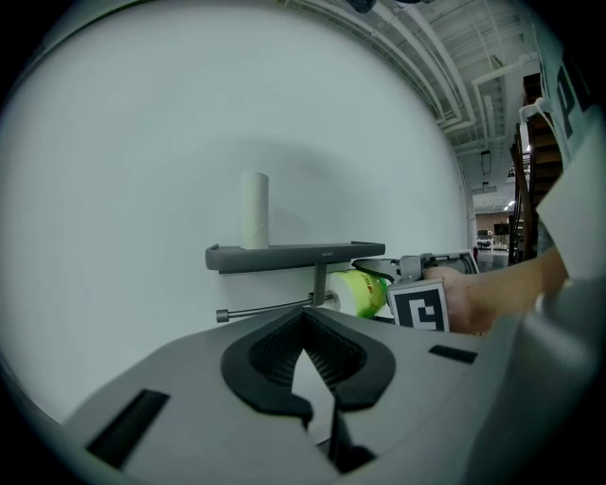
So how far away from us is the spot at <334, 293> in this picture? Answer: 213 millimetres
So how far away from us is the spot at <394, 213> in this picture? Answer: 405 millimetres
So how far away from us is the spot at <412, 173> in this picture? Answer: 463 millimetres
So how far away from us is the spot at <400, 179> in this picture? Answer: 420 millimetres
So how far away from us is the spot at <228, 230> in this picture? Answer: 217 millimetres
